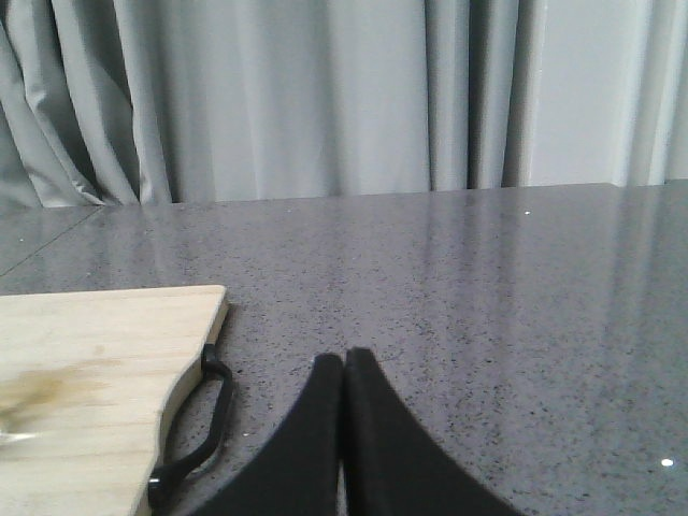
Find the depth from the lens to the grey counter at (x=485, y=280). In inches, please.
~16.8 in

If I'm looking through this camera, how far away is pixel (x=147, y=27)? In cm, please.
~63.8 cm

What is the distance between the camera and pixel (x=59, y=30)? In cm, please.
~61.2 cm

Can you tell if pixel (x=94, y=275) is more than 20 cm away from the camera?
Yes

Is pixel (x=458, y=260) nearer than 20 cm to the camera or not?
No

